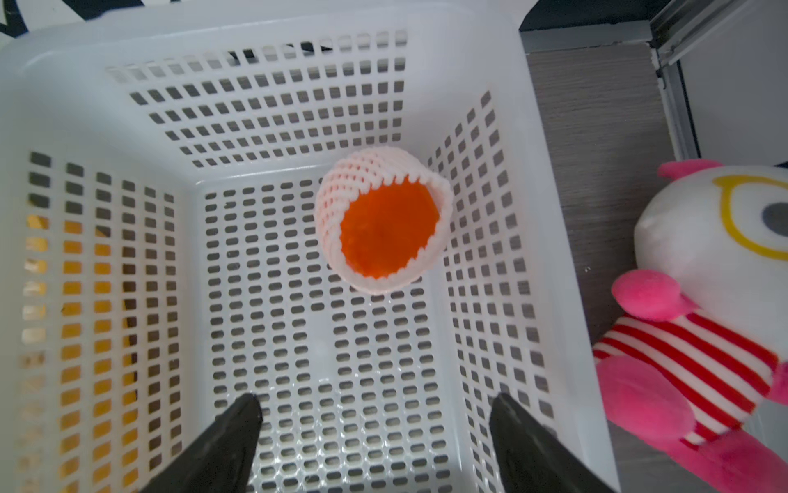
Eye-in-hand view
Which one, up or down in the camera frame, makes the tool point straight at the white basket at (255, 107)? Up.
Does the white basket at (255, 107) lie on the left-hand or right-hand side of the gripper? Left.
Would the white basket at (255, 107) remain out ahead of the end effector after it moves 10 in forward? No.
